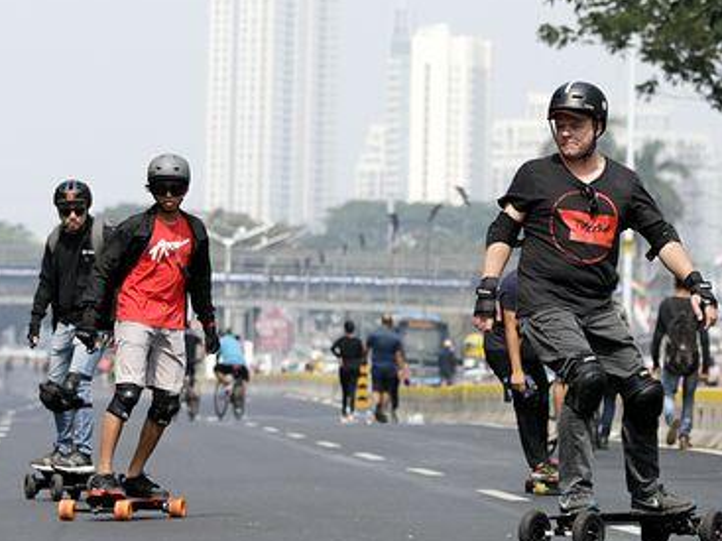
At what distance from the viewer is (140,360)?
18.2 meters

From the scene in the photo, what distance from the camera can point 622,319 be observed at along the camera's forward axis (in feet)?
48.3

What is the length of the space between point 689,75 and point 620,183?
3361 cm

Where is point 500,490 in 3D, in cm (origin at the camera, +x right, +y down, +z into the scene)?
(94, 148, 2247)

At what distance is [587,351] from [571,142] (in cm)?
92

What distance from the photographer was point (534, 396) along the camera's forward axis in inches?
678

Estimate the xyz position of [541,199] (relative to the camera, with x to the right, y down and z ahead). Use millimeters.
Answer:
(796, -311, 14699)

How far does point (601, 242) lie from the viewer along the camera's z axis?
48.4 feet

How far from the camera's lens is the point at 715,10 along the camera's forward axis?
3699 centimetres

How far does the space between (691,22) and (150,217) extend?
27.1 m

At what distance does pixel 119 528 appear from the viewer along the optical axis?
17.2m

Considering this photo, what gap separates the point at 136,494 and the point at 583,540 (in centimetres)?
437

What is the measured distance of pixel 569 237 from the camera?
14715 mm

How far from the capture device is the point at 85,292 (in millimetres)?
18491

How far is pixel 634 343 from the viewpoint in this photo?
14.9 metres

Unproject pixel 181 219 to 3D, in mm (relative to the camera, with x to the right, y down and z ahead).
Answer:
(-987, -284, 18551)
